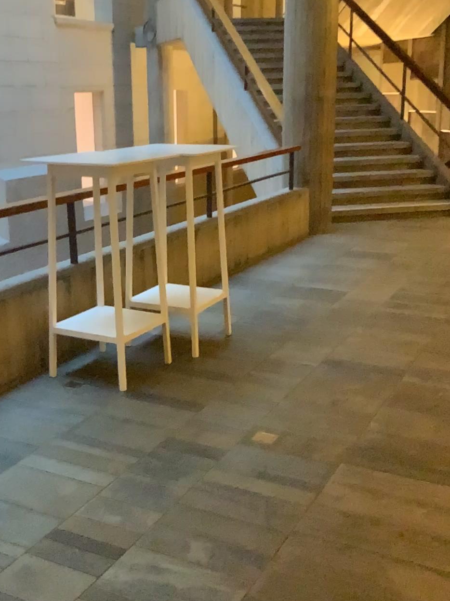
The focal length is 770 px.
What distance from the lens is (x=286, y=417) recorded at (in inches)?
145

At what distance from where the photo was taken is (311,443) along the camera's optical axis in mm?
3414

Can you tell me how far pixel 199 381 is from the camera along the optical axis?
4102mm

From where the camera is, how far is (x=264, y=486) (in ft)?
10.0

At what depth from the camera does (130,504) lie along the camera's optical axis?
9.58 feet

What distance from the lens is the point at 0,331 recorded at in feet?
13.1

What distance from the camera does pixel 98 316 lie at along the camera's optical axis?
13.8 ft

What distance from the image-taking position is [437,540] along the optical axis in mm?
2689

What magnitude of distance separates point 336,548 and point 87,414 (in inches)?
58.8

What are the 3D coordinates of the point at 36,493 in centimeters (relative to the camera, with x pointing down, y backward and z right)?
(74, -297, -73)

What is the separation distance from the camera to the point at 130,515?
2848 mm

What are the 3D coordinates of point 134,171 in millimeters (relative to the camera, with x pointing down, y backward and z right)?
(-671, -3993, -472)

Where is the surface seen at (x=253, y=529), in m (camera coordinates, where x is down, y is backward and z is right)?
(0.81, -2.76, 0.10)
